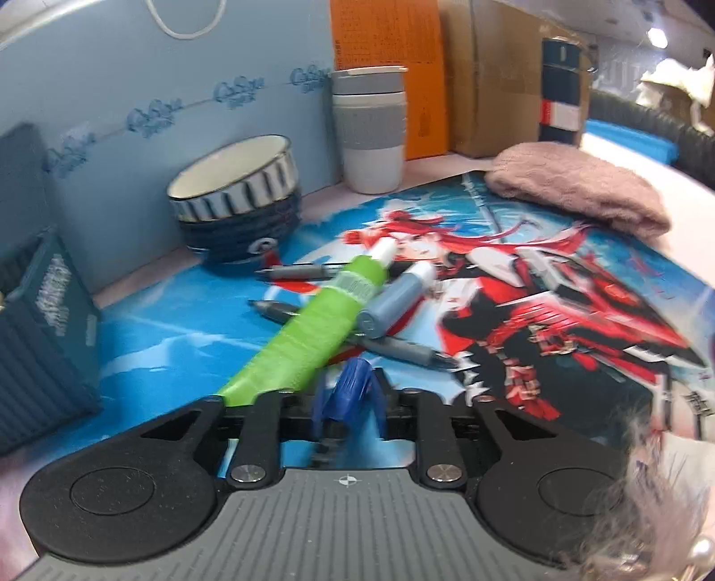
**How far does pixel (458, 388) lie from the point of view of this shot (m)? Reply in plain English.**
Roughly 0.162 m.

**Now determine: pixel (201, 128) or pixel (364, 22), which is farther from the camera? Reply in plain English.**
Pixel (364, 22), I'd say.

**What's the distance to pixel (221, 34) from the camera position (m)? Reply in plain English.**
Looks like 0.225 m.

**quick q: pixel (88, 208) under 0.5 m from the cam?**
yes

**what is distance of pixel (554, 87) to the camera
(Unit: m) Reply in plain English.**
0.339 m.

